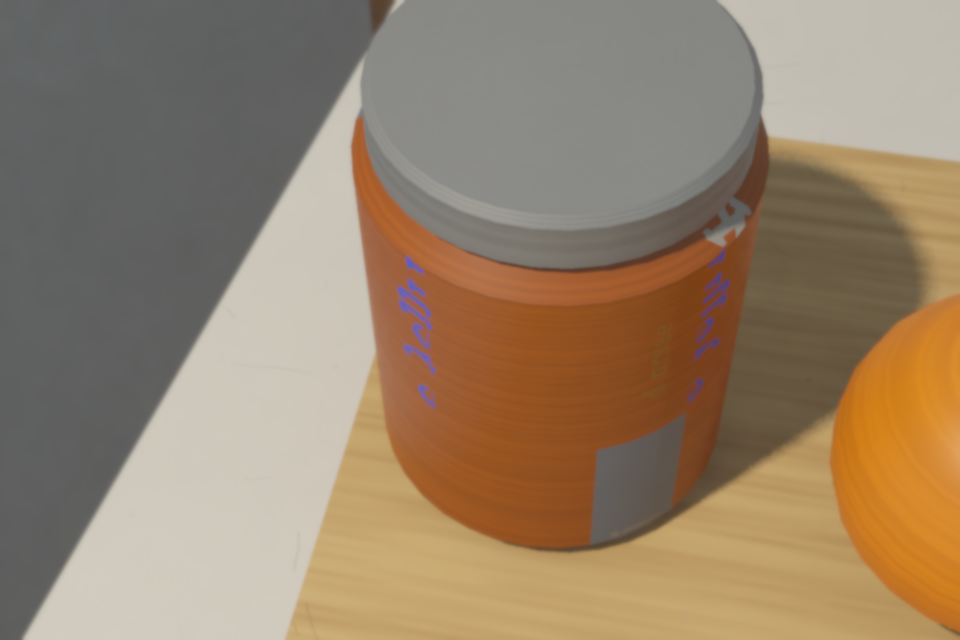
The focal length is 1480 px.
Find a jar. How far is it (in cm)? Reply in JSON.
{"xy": [557, 252], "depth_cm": 27.8}
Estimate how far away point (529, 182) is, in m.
0.28
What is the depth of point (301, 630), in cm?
35.5
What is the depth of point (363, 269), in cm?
42.4
